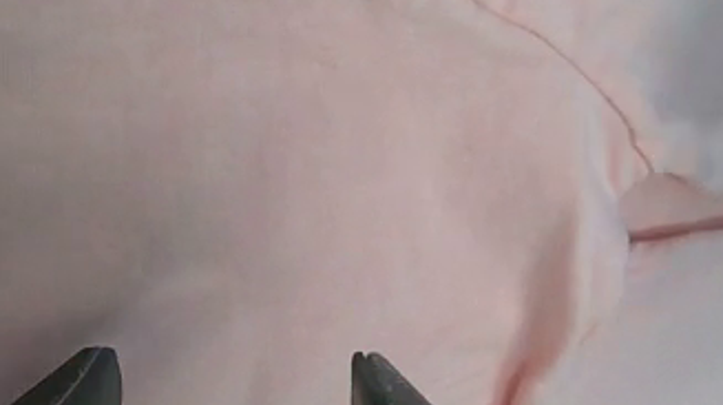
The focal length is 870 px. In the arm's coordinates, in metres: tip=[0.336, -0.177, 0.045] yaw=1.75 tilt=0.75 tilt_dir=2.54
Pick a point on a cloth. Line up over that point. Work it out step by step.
Cloth: pixel (244, 38)
Spot straight below the gripper: (138, 291)
Offset right in the image ≈ 0.025 m
Offset up in the image ≈ 0.049 m
Image right, in the arm's axes = (cos(yaw), sin(yaw)) = (cos(1.75), sin(1.75)) = (-0.178, 0.984)
Image up, in the arm's axes = (-sin(yaw), cos(yaw)) = (-0.984, -0.178)
Move = offset right × image right + offset up × image up = 0.025 × (-0.178, 0.984) + 0.049 × (-0.984, -0.178) = (-0.053, 0.016) m
Target = tip + move = (0.336, -0.177) + (-0.053, 0.016) = (0.283, -0.161) m
Distance to move = √((-0.053)² + 0.016²) = 0.055 m
Lined up already (within 0.02 m)? 0.055 ≥ 0.02, so no
